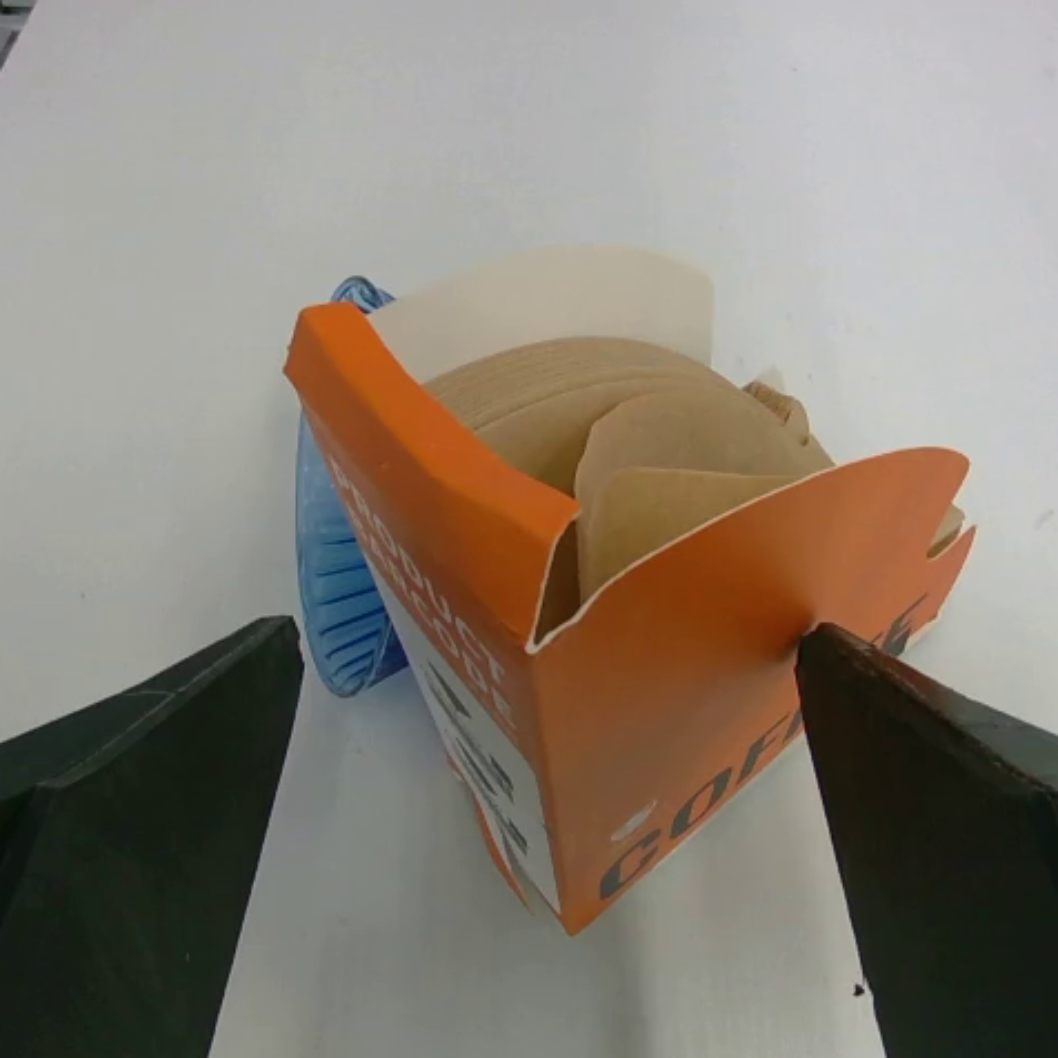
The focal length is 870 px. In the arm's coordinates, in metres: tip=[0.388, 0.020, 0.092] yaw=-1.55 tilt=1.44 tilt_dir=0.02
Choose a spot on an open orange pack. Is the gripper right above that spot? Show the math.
Open orange pack: at (705, 670)
Spot straight below the gripper: (540, 777)
Error right in the picture ≈ 0.023 m
Error up in the picture ≈ -0.013 m, after correcting for the viewing angle (in raw pixels, the point is above the landing spot)
Picture right, in the arm's axes = (cos(yaw), sin(yaw)) = (cos(-1.55), sin(-1.55)) = (0.021, -1.000)
Picture up, in the arm's axes = (-sin(yaw), cos(yaw)) = (1.000, 0.021)
Move = error right × picture right + error up × picture up = 0.023 × (0.021, -1.000) + (-0.013) × (1.000, 0.021) = (-0.013, -0.023) m
New position = tip + move = (0.388, 0.020) + (-0.013, -0.023) = (0.375, -0.003) m
Distance to move = √((-0.013)² + (-0.023)²) = 0.026 m
Lined up (within 0.02 m)? 0.026 ≥ 0.02, so no
